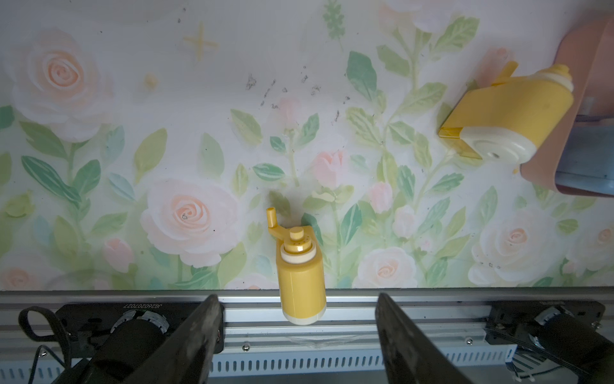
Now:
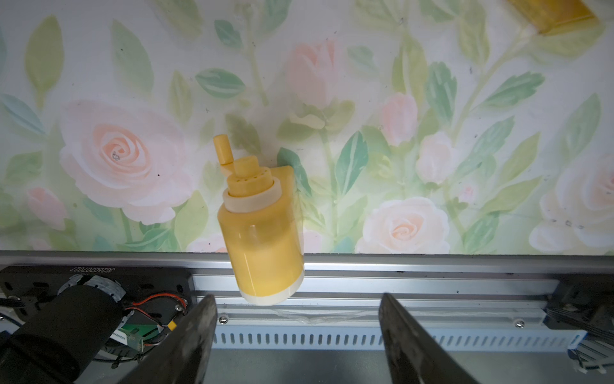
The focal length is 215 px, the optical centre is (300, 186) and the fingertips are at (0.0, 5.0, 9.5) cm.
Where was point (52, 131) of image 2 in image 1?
[140, 198]
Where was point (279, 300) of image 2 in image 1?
[310, 322]
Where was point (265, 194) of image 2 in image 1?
[309, 251]
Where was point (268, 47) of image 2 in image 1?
[302, 152]
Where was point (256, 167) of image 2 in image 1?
[304, 234]
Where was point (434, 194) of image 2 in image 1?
[405, 245]
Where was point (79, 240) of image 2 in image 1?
[136, 281]
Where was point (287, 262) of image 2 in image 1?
[318, 295]
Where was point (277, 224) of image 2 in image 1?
[314, 271]
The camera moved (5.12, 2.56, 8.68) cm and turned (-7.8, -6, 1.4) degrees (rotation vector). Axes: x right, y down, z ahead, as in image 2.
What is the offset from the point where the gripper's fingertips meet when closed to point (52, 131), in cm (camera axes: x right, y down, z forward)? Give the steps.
Match in image 1: (140, 198)
Lens distortion: small
With the camera's turn undone = (140, 198) rotated by (7.8, 6, -1.4) degrees = (172, 172)
Parallax in x = 172 - 52 = 120 px
Pixels from centre = 172 - 300 = -128 px
Depth = (focal length * move right - pixels from centre * move ahead) / parallax = (215 * 5.12 - (-128) * 8.68) / 120 = (1100.8 - (-1111.04)) / 120 = 2211.84 / 120 = 18.4 cm
Right of the camera: about -21.3 cm
Down from the camera: about -4.4 cm
Offset = (right, down, depth) - fingertips = (-21.3, -4.4, 18.4) - (0.0, 5.0, 9.5) = (-21.3, -9.4, 8.9) cm
Between the fingers? no
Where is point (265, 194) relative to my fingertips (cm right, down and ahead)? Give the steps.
Match in image 1: (309, 251)
Lens distortion: small
With the camera's turn undone = (309, 251) rotated by (7.8, 6, -1.4) degrees = (332, 220)
Parallax in x = 332 - 265 = 67 px
Pixels from centre = 332 - 300 = 32 px
Depth = (focal length * move right - pixels from centre * move ahead) / parallax = (215 * 5.12 - 32 * 8.68) / 67 = (1100.8 - 277.76) / 67 = 823.04 / 67 = 12.3 cm
Right of the camera = (x - centre x) * depth / focal length = (265 - 300) * 12.3 / 215 = -2.0 cm
Down from the camera = (y - centre y) * depth / focal length = (194 - 186) * 12.3 / 215 = 0.5 cm
Offset = (right, down, depth) - fingertips = (-2.0, 0.5, 12.3) - (0.0, 5.0, 9.5) = (-2.0, -4.5, 2.8) cm
Between the fingers? no
